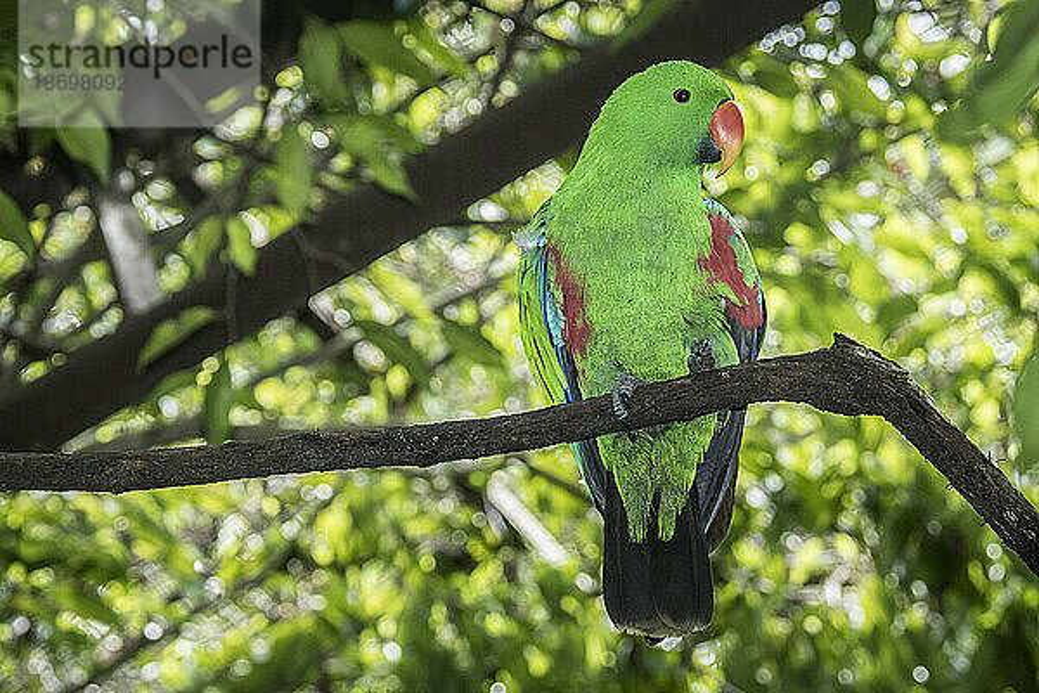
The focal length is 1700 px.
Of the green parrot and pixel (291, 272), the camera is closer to the green parrot.
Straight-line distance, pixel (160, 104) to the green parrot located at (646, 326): 48 cm.
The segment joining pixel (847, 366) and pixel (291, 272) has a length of 53 cm.
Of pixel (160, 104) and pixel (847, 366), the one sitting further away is pixel (160, 104).
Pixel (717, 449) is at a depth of 106 cm.
